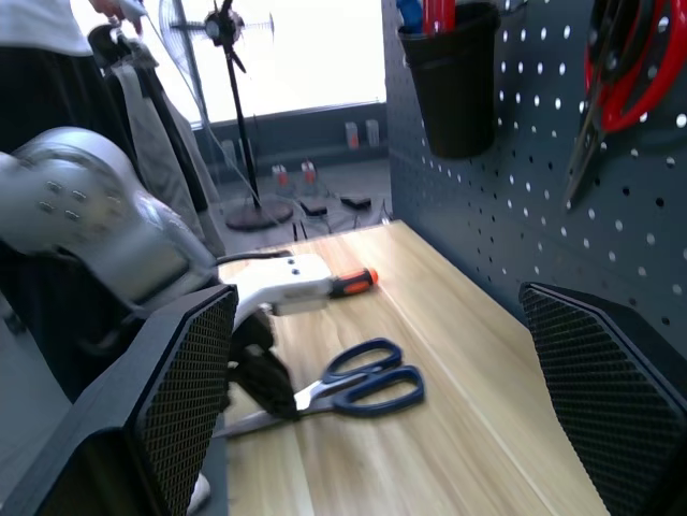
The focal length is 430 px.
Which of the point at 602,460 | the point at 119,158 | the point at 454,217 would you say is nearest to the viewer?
the point at 602,460

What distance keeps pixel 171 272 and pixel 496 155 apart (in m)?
0.307

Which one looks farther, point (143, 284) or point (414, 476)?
point (414, 476)

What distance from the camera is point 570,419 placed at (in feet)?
0.277

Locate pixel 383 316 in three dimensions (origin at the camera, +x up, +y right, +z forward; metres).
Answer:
(-0.064, 0.049, 0.457)

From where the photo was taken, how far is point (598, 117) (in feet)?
0.826

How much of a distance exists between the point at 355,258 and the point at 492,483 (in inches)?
13.79

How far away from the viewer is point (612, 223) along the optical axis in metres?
0.286

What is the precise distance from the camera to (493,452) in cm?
29.5

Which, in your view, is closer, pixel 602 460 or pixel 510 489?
pixel 602 460

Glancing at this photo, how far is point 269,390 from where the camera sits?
0.313m

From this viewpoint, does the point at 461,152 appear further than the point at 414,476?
Yes

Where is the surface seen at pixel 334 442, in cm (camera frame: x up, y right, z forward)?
(-13.9, -0.3, 31.8)

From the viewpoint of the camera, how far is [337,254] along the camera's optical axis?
1.971ft

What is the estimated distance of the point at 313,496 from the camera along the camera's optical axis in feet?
0.925

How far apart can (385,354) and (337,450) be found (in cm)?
11.4

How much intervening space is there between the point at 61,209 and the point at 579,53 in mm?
329

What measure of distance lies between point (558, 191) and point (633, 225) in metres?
0.069

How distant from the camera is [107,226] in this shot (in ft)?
0.759

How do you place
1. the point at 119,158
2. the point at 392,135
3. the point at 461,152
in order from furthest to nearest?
the point at 392,135
the point at 461,152
the point at 119,158

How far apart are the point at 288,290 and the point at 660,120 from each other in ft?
0.790

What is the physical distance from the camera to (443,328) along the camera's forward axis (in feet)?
1.395

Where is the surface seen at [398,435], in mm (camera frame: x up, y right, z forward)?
(-134, 46, 317)
